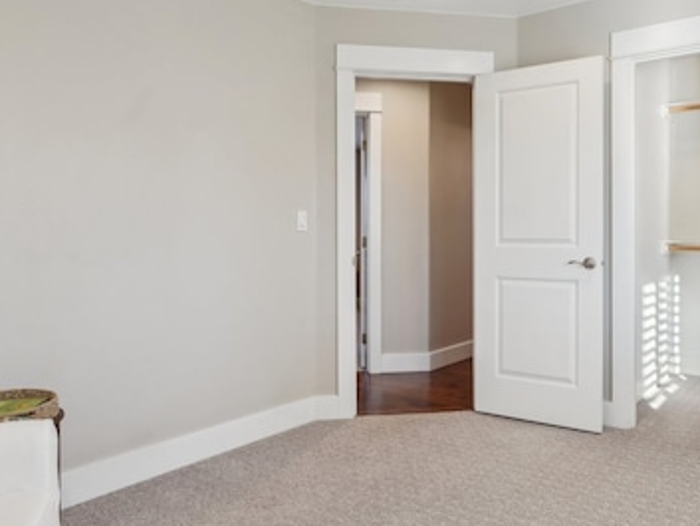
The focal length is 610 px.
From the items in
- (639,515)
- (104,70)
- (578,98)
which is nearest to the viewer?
(639,515)

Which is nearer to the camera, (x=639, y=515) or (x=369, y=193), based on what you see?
(x=639, y=515)

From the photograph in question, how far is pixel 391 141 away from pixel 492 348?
77.8 inches

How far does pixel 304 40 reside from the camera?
3629 millimetres

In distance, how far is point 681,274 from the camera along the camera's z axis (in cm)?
456

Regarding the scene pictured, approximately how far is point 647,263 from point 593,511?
2334 millimetres

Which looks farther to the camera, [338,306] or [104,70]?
[338,306]

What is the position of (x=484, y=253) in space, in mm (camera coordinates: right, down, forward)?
(851, -64, 3729)

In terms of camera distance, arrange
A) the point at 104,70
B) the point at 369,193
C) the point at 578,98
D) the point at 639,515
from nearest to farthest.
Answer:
the point at 639,515 < the point at 104,70 < the point at 578,98 < the point at 369,193

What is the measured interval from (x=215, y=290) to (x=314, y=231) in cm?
79

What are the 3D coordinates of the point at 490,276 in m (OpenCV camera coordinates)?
(0.88, 0.08, 3.72)

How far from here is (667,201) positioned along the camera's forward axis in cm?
456

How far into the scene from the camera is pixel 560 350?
3.43 m

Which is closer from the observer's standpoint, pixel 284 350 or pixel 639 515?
pixel 639 515

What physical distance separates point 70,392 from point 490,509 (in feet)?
5.84

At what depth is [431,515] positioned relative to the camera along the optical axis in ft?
7.89

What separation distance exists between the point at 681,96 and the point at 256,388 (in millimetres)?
3742

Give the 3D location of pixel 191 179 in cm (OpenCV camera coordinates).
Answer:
(-76, -41, 308)

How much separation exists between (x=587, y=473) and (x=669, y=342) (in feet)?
7.40

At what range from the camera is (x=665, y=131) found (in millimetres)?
4501

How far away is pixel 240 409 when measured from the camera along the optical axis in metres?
3.37

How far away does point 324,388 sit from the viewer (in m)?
3.79

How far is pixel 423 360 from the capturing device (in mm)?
4998
